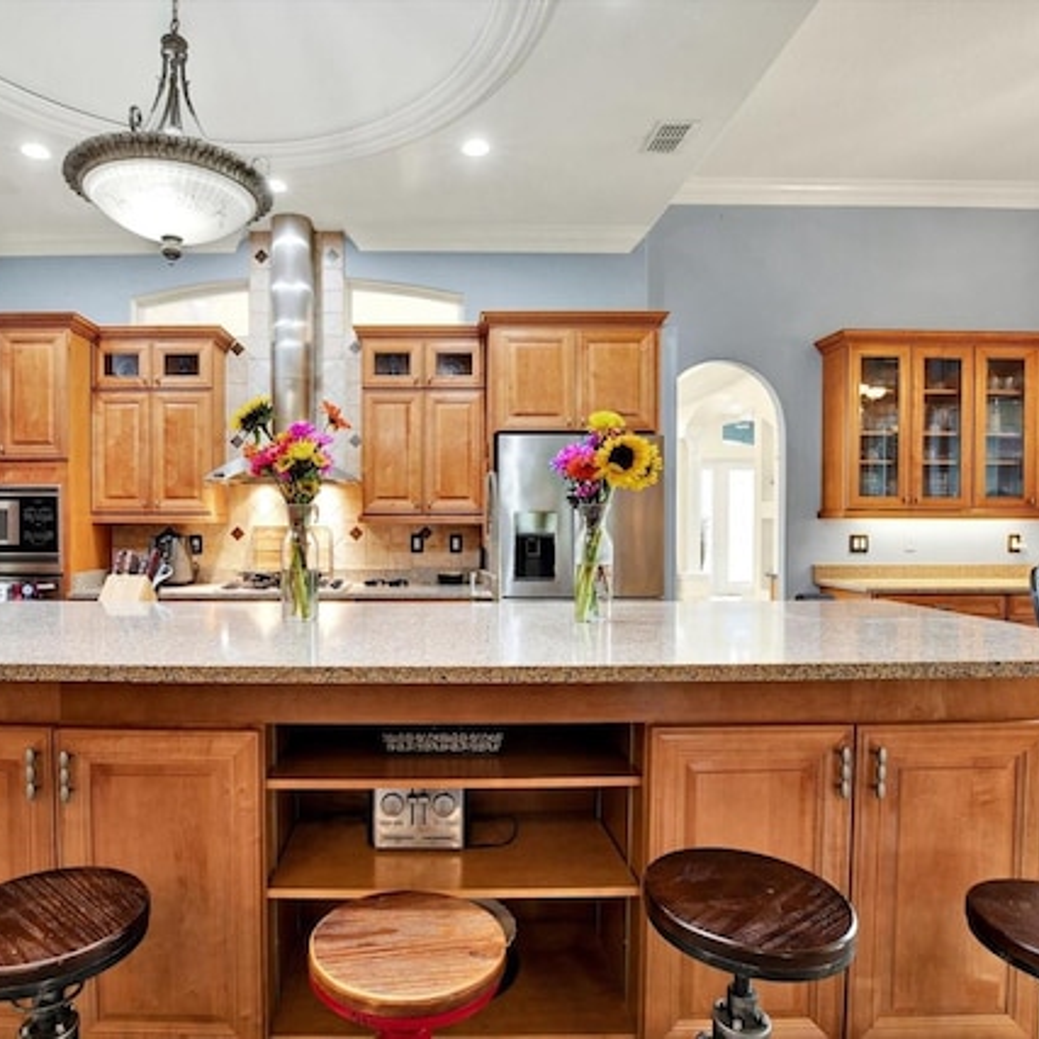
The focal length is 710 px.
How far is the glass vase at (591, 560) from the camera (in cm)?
208.2
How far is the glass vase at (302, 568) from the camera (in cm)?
212.9
